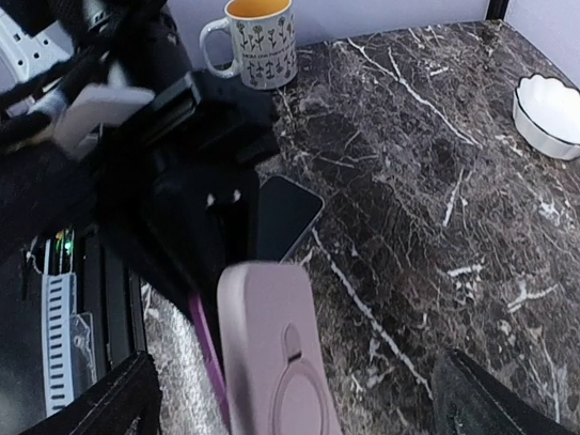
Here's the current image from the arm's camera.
Prompt: What is the remaining forward travel for the fingers to reach the mug?
a. 0.186 meters
b. 0.393 meters
Response: b

Prompt: The mug: left or right of the hand?
a. right
b. left
Response: b

Prompt: Estimate how much forward motion is left before the fingertips draw even with the phone at [290, 208].
a. 0.105 meters
b. 0.431 meters
c. 0.168 meters
d. 0.269 meters
Response: d

Prompt: Is the pink case at [278, 391] inside 0.09 meters of the manipulator's finger tips?
a. No
b. Yes
Response: b

Prompt: Is my end effector aligned on the phone at [290, 208] inside 0.04 meters?
a. Yes
b. No
Response: b

Prompt: In the image, to point at the mug, up or down for the end effector?
a. down
b. up
Response: b

